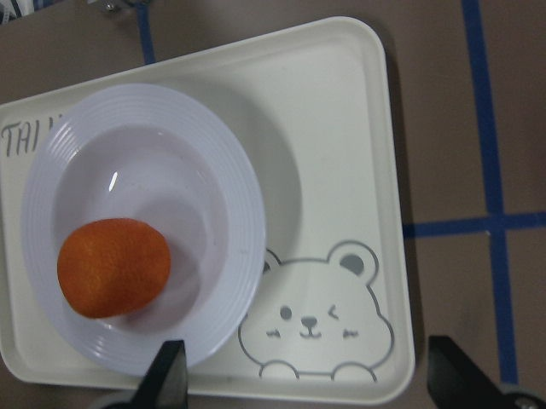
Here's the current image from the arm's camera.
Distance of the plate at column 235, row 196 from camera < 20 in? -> Yes.
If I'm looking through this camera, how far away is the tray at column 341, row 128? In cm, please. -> 27.8 cm.
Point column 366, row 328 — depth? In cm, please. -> 27.3 cm.
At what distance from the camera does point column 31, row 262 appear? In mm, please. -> 349 mm.
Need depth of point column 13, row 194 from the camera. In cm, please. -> 38.0 cm.
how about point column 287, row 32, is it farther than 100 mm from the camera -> Yes.
